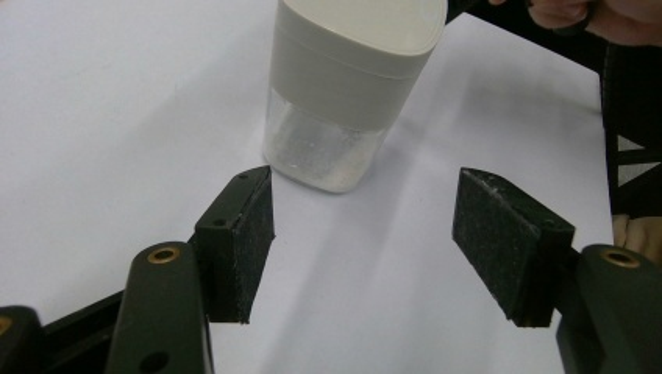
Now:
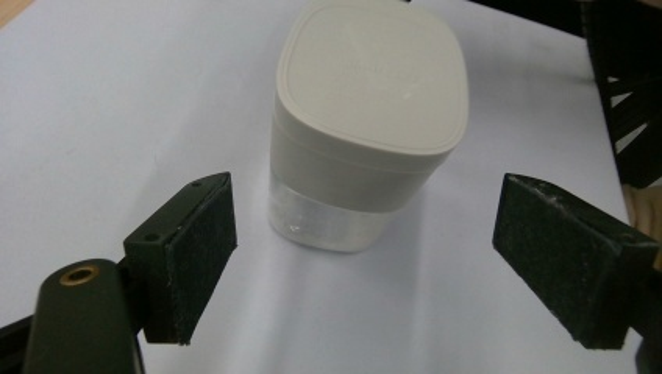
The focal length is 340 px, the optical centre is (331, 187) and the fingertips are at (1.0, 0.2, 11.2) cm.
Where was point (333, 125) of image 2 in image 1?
[325, 19]
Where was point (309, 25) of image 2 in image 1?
out of view
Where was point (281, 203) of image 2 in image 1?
[276, 126]
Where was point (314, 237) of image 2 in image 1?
[305, 170]
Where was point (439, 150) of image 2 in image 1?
[418, 52]
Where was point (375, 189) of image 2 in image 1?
[360, 96]
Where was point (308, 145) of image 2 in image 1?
[303, 41]
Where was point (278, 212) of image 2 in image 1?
[272, 139]
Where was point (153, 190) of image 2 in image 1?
[168, 111]
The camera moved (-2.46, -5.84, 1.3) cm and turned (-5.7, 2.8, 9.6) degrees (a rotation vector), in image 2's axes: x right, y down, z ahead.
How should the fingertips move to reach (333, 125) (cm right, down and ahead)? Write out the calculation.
Same point in image 1: (325, 19)
Lens distortion: small
Without the rotation = (325, 19) rotated by (5.7, -2.8, -9.6) degrees = (275, -21)
Parallax in y = -21 - 125 = -146 px
Pixels from centre = -21 - 187 = -208 px
Depth = (focal length · move down - pixels from centre · move ahead) / parallax = (340 · (-5.84) - (-208) · 1.3) / (-146) = (-1985.6 - (-270.4)) / (-146) = -1715.2 / (-146) = 11.7 cm
Right of the camera = (x - centre x) · depth / focal length = (333 - 331) · 11.7 / 340 = 0.1 cm
Down from the camera = (y - centre y) · depth / focal length = (125 - 187) · 11.7 / 340 = -2.1 cm
From the fingertips = (right, down, depth) - fingertips = (0.1, -2.1, 11.7) - (1.0, 0.2, 11.2) = (-0.9, -2.3, 0.5) cm
Between the fingers? no
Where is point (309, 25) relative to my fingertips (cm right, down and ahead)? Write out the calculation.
Same point in image 1: out of view, so can't triangulate
Depth by eye ≈ 14.0 cm
Right of the camera = (x - centre x) · depth / focal length = (309 - 331) · 14.0 / 340 = -0.9 cm
Down from the camera = (y - centre y) · depth / focal length = (25 - 187) · 14.0 / 340 = -6.7 cm
From the fingertips = (right, down, depth) - fingertips = (-0.9, -6.7, 14.0) - (1.0, 0.2, 11.2) = (-1.9, -6.9, 2.8) cm
Between the fingers? no
